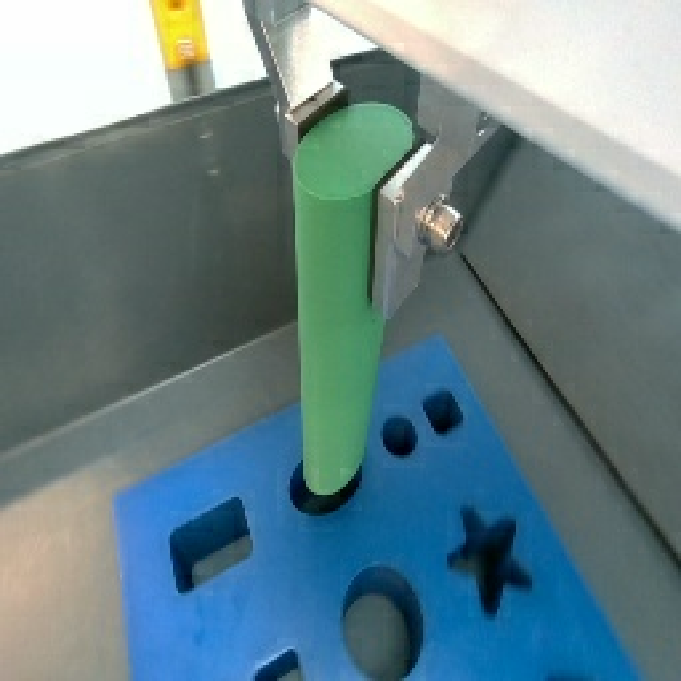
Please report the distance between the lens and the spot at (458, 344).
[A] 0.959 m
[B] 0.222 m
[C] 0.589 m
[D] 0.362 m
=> [D]
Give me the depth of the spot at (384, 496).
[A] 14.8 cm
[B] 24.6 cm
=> [B]
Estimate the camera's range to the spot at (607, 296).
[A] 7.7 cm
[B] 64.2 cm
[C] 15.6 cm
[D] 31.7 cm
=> [D]
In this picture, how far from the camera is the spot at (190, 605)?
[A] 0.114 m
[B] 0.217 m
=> [B]
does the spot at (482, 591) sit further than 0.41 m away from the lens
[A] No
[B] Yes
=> [A]
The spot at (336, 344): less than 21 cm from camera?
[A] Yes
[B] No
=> [A]
